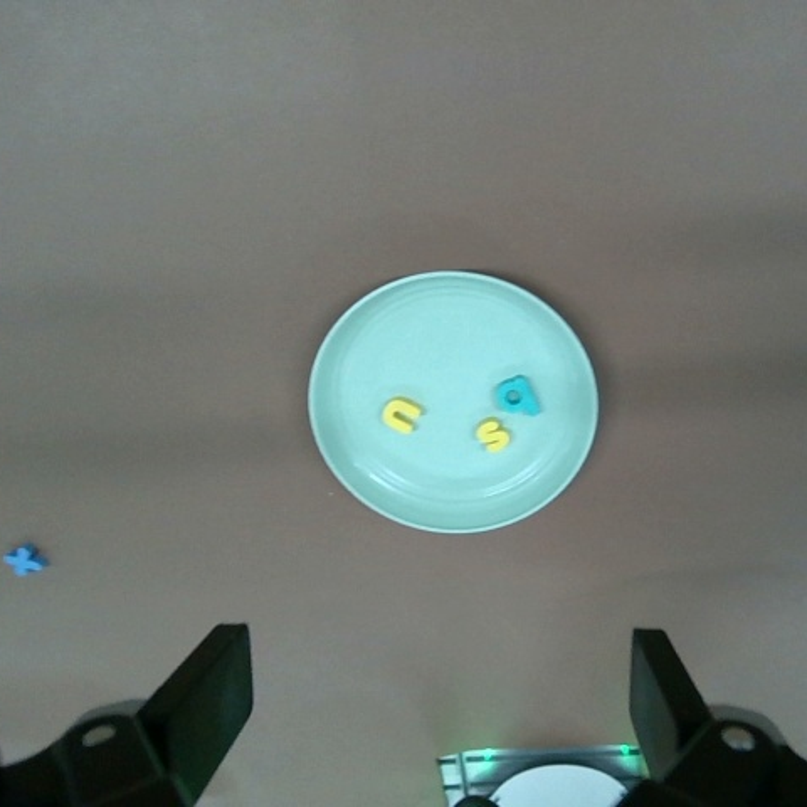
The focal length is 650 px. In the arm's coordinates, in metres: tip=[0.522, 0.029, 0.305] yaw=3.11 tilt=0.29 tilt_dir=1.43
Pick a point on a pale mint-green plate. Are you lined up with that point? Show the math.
Pale mint-green plate: at (431, 340)
Where the gripper would land: (482, 320)
Error right in the picture ≈ -0.037 m
Error up in the picture ≈ -0.015 m
Picture right, in the arm's axes = (cos(yaw), sin(yaw)) = (cos(3.11), sin(3.11)) = (-1.000, 0.032)
Picture up, in the arm's axes = (-sin(yaw), cos(yaw)) = (-0.032, -1.000)
Move = error right · picture right + error up · picture up = -0.037 · (-1.000, 0.032) + (-0.015) · (-0.032, -1.000) = (0.037, 0.014) m
Goal = tip + move = (0.522, 0.029) + (0.037, 0.014) = (0.559, 0.043) m
Length of the move = √(0.037² + 0.014²) = 0.040 m
Lined up (within 0.02 m)? 0.040 ≥ 0.02, so no
